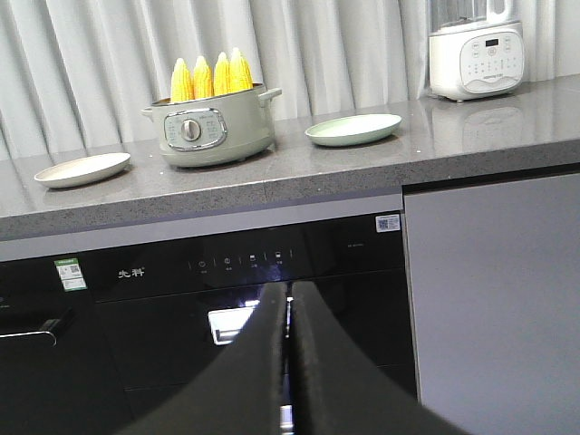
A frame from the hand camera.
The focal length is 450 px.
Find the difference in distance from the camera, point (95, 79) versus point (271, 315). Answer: Approximately 49.4 in
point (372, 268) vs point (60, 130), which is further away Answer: Point (60, 130)
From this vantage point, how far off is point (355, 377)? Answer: Approximately 2.9 in
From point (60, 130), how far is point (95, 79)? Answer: Approximately 8.1 in
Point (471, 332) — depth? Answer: Approximately 32.9 in
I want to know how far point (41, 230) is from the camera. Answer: Approximately 31.6 in
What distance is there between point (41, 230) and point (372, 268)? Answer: Approximately 23.4 in
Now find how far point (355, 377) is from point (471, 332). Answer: Approximately 33.6 in
